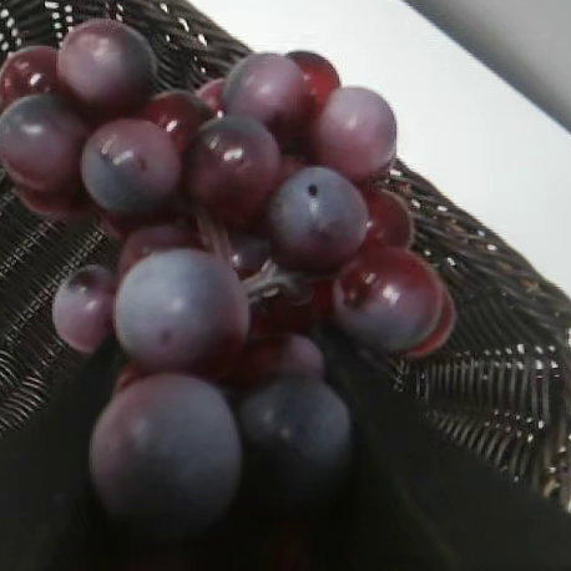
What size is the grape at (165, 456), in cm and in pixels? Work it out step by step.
True size ~ 1.9 cm
Opposite edges: (91, 456), (241, 456)
Size in pixels = 241 - 91 = 150 px
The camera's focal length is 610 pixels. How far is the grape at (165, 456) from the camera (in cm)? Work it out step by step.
Distance = focal length * true size / size in pixels = 610 * 1.9 / 150 = 7.7 cm
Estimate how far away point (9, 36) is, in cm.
30.6
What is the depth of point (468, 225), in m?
0.241
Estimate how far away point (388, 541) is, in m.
0.074
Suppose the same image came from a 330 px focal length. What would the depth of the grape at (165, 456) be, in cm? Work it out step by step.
Distance = focal length * true size / size in pixels = 330 * 1.9 / 150 = 4.2 cm
